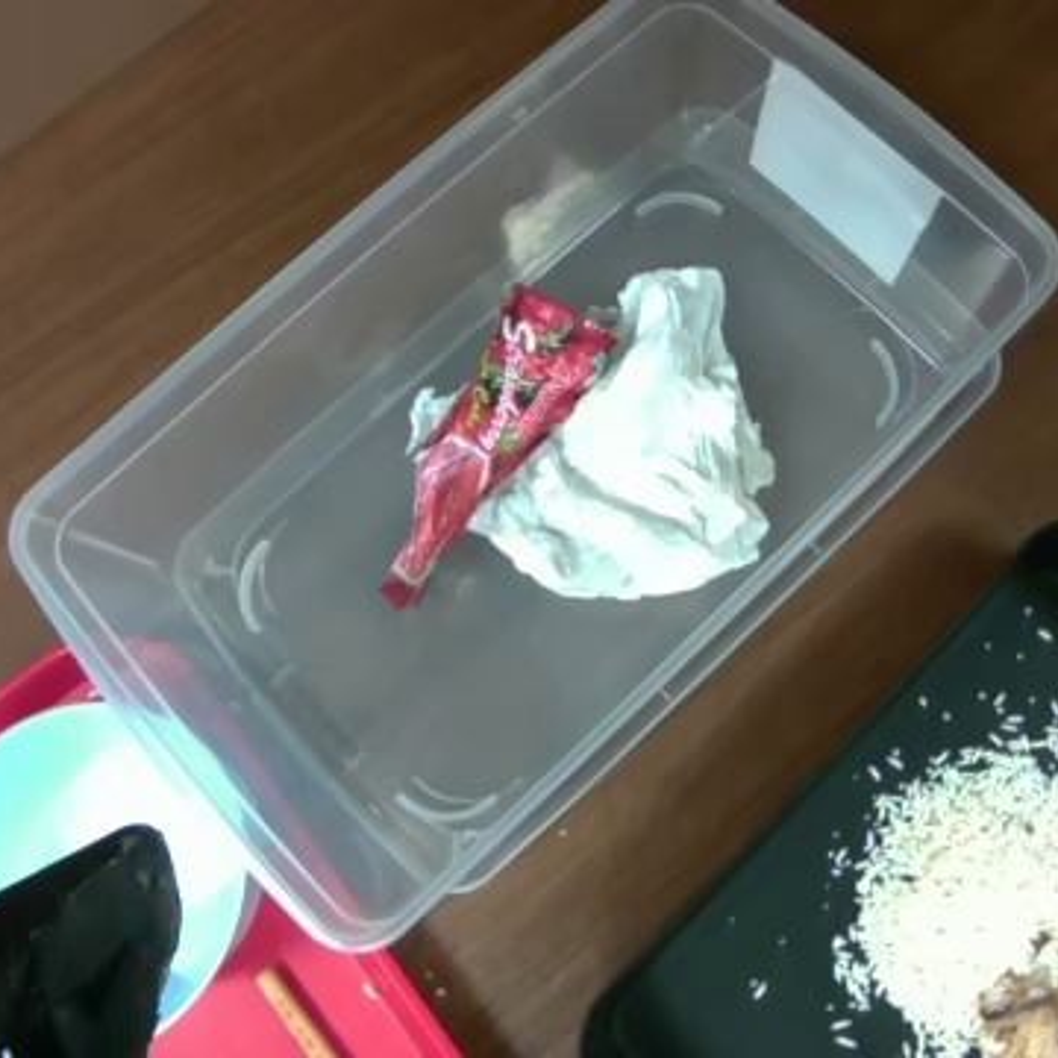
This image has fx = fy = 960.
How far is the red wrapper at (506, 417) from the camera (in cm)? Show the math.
True span ≈ 13.7 cm
Endpoints: (402, 606), (566, 310)
Span in the image = √((566 − 402)² + (606 − 310)²) = 338 px
Depth = focal length × true span / span in the image = 960 × 13.7 / 338 = 38.9 cm
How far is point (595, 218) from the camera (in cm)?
43.5
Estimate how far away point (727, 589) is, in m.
0.391
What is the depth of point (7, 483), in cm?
42.1
